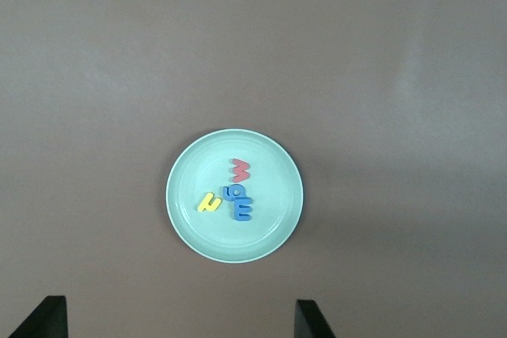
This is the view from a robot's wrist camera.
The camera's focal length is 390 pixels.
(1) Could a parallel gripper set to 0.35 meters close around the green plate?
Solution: Yes
